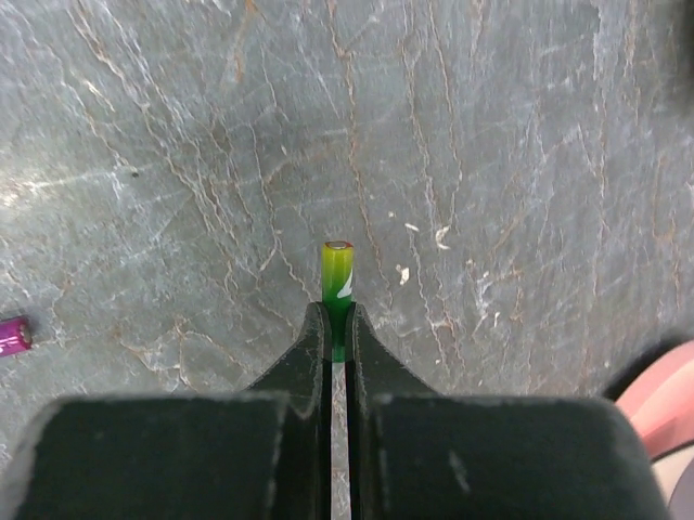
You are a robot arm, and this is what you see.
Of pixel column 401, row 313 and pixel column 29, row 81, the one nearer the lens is pixel column 29, row 81.
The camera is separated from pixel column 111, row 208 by 5.1 inches.
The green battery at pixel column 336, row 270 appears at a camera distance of 5.4 inches.
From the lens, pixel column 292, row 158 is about 5.8 inches away.
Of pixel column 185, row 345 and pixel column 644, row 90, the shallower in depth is pixel column 185, row 345.
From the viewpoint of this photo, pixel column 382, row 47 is 5.8 inches away.
